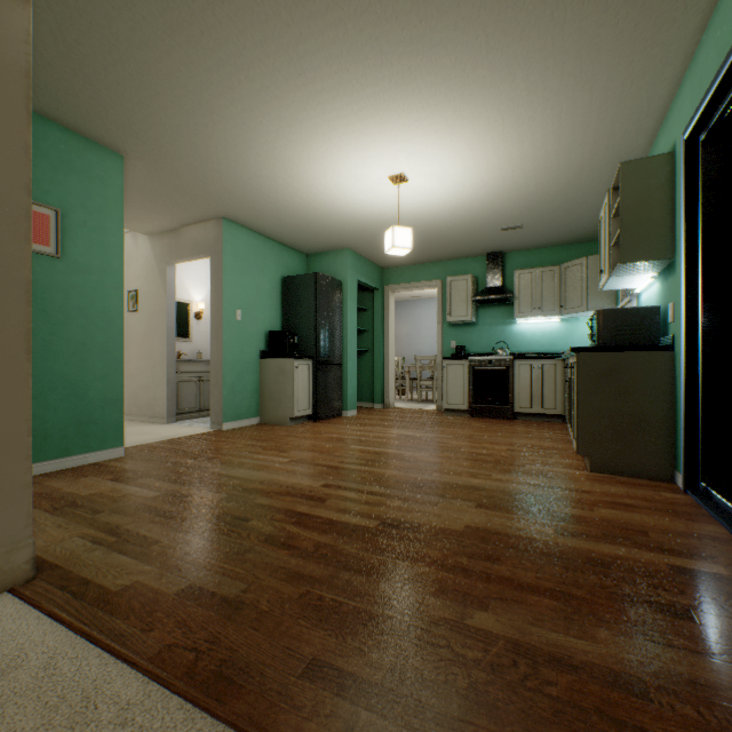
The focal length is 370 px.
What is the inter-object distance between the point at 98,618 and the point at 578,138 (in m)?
3.90

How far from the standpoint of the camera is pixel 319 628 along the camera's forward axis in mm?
1050

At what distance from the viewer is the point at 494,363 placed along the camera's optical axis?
517 cm

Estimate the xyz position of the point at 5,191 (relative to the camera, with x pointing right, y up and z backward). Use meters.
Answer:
(-1.21, 0.58, -1.23)

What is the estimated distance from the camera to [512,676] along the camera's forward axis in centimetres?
89

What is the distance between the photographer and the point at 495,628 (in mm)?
1050

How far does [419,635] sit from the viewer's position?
1023mm

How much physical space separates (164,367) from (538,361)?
16.3 feet

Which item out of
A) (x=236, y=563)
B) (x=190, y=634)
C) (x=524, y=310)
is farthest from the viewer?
(x=524, y=310)

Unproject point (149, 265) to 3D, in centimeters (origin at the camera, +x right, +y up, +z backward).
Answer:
(-291, 135, -492)

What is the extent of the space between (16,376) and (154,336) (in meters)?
3.98

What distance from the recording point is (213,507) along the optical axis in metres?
1.95

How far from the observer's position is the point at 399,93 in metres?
2.35

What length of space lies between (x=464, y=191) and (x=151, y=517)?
3735mm

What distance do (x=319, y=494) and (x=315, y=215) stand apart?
10.8ft

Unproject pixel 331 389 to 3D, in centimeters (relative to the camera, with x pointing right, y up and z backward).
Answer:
(-49, -33, -514)

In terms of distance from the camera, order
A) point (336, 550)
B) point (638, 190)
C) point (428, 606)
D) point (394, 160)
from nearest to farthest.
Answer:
point (428, 606) < point (336, 550) < point (638, 190) < point (394, 160)

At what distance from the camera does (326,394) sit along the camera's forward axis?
505 cm

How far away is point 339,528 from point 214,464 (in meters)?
1.50

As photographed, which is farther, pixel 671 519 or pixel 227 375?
pixel 227 375

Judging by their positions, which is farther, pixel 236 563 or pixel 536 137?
pixel 536 137

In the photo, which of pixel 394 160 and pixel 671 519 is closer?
pixel 671 519

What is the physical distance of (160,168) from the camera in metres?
3.25
